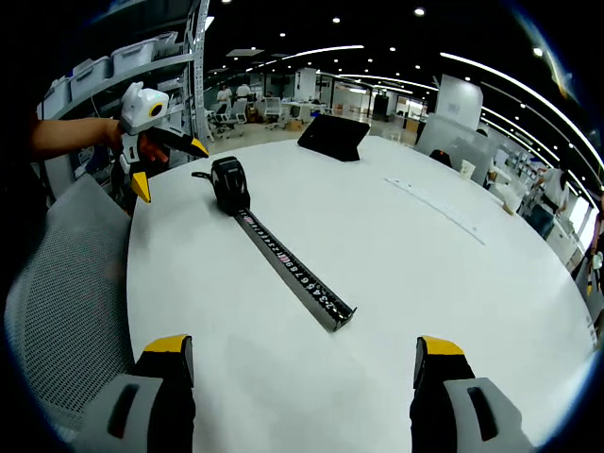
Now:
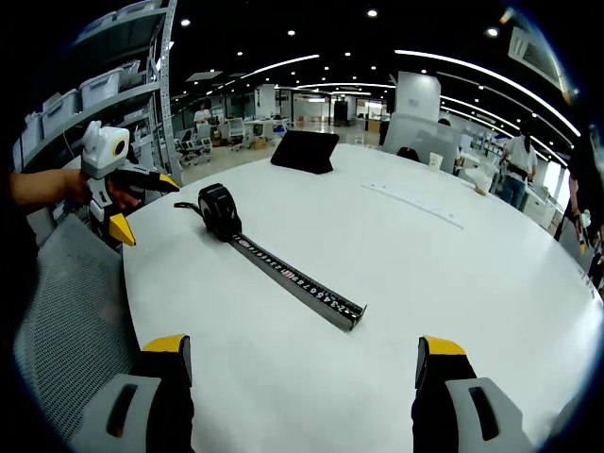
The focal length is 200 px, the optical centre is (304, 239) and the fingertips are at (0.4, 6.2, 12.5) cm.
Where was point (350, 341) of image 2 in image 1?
[334, 342]
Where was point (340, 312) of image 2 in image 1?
[327, 310]
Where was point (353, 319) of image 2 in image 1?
[339, 320]
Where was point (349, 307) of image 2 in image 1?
[338, 306]
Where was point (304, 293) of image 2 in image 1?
[295, 281]
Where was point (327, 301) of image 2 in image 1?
[316, 294]
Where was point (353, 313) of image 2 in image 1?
[340, 313]
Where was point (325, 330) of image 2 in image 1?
[311, 328]
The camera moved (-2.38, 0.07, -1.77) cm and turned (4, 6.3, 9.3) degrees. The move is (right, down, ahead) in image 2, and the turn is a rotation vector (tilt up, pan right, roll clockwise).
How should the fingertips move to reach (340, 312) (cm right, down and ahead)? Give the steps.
Match in image 1: (327, 310)
Lens distortion: small
Corrected for the turn = (327, 310) rotated by (-4, -6.3, -9.3) degrees = (318, 322)
Disparity in x = 318 - 340 = -22 px
Pixels from centre = 318 - 304 = 14 px
Depth = (focal length * move right - pixels from centre * move ahead) / disparity = (200 * (-2.38) - 14 * (-1.77)) / (-22) = (-476 - (-24.78)) / (-22) = -451.22 / (-22) = 20.5 cm
Right of the camera ≈ 3.9 cm
Down from the camera ≈ 8.0 cm
Offset = (right, down, depth) - fingertips = (3.9, 8.0, 20.5) - (0.4, 6.2, 12.5) = (3.5, 1.8, 8.0) cm
Would the fingertips close on that exact spot? no
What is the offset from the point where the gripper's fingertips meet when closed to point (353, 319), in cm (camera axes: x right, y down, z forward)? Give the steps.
Match in image 1: (339, 320)
Lens distortion: small
Corrected for the turn = (339, 320) rotated by (-4, -6.3, -9.3) degrees = (331, 330)
Disparity in x = 331 - 353 = -22 px
Pixels from centre = 331 - 304 = 27 px
Depth = (focal length * move right - pixels from centre * move ahead) / disparity = (200 * (-2.38) - 27 * (-1.77)) / (-22) = (-476 - (-47.79)) / (-22) = -428.21 / (-22) = 19.5 cm
Right of the camera ≈ 5.2 cm
Down from the camera ≈ 8.4 cm
Offset = (right, down, depth) - fingertips = (5.2, 8.4, 19.5) - (0.4, 6.2, 12.5) = (4.8, 2.2, 7.0) cm
Would the fingertips close on that exact spot? no
